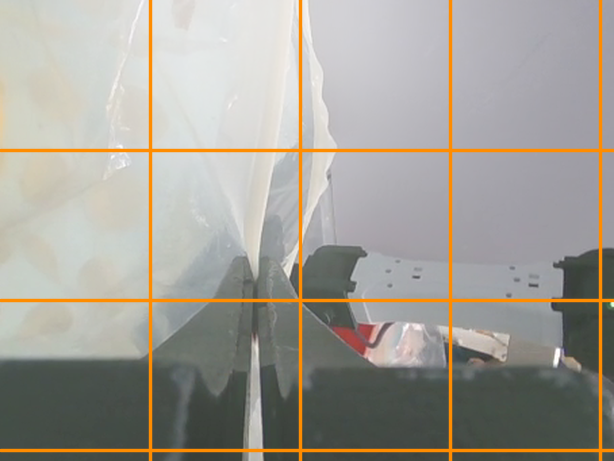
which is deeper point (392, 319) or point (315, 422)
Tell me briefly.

My answer is point (392, 319).

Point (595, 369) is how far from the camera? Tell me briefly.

Roughly 45.8 centimeters.

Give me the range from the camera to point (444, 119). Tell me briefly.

Maybe 76.9 centimeters.

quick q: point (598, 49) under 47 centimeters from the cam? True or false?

False

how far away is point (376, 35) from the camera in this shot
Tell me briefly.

Estimated at 72.7 centimeters.

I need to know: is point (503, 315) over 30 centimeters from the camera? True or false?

True

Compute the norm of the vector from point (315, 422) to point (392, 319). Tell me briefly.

Looks like 52.1 centimeters.

